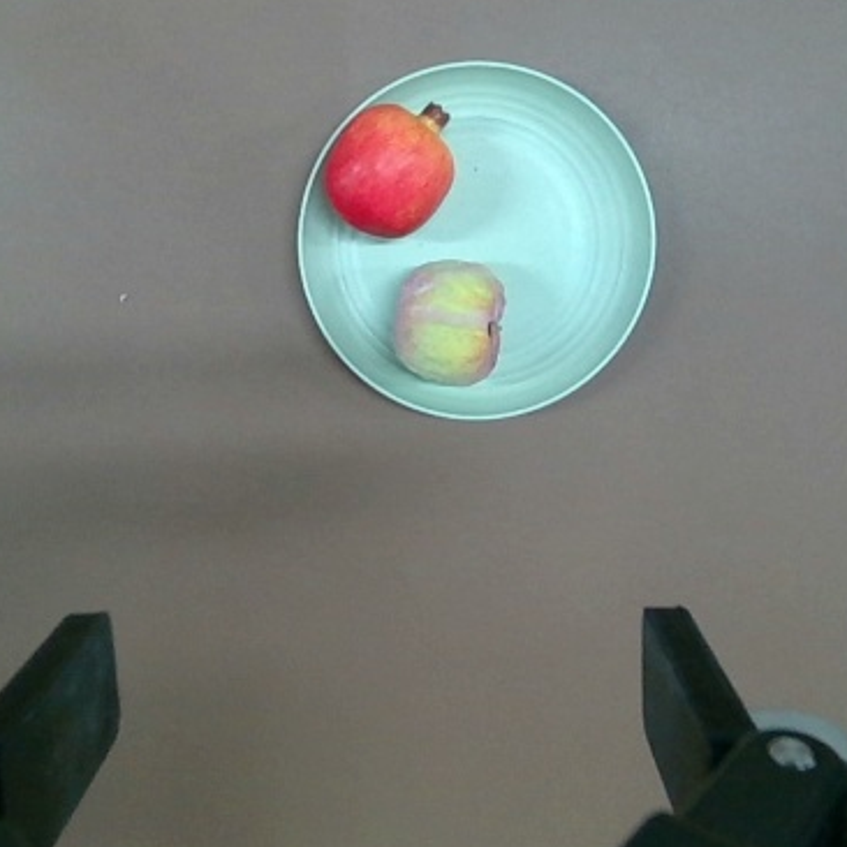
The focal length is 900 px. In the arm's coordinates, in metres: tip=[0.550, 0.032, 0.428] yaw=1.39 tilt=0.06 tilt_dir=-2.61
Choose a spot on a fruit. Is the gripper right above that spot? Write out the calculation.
Fruit: pixel (389, 170)
Going straight down, the gripper lands at: (440, 361)
Offset right in the picture ≈ -0.027 m
Offset up in the picture ≈ 0.112 m
Picture right, in the arm's axes = (cos(yaw), sin(yaw)) = (cos(1.39), sin(1.39)) = (0.180, 0.984)
Picture up, in the arm's axes = (-sin(yaw), cos(yaw)) = (-0.984, 0.180)
Move = offset right · picture right + offset up · picture up = -0.027 · (0.180, 0.984) + 0.112 · (-0.984, 0.180) = (-0.115, -0.006) m
Goal = tip + move = (0.550, 0.032) + (-0.115, -0.006) = (0.435, 0.026) m
Length of the move = √((-0.115)² + (-0.006)²) = 0.115 m
Lined up (within 0.02 m)? 0.115 ≥ 0.02, so no
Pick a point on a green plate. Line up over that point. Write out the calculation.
Green plate: pixel (549, 204)
Going straight down, the gripper lands at: (440, 361)
Offset right in the picture ≈ 0.070 m
Offset up in the picture ≈ 0.093 m
Picture right, in the arm's axes = (cos(yaw), sin(yaw)) = (cos(1.39), sin(1.39)) = (0.180, 0.984)
Picture up, in the arm's axes = (-sin(yaw), cos(yaw)) = (-0.984, 0.180)
Move = offset right · picture right + offset up · picture up = 0.070 · (0.180, 0.984) + 0.093 · (-0.984, 0.180) = (-0.079, 0.086) m
Goal = tip + move = (0.550, 0.032) + (-0.079, 0.086) = (0.471, 0.118) m
Length of the move = √((-0.079)² + 0.086²) = 0.117 m
Lined up already (within 0.02 m)? 0.117 ≥ 0.02, so no
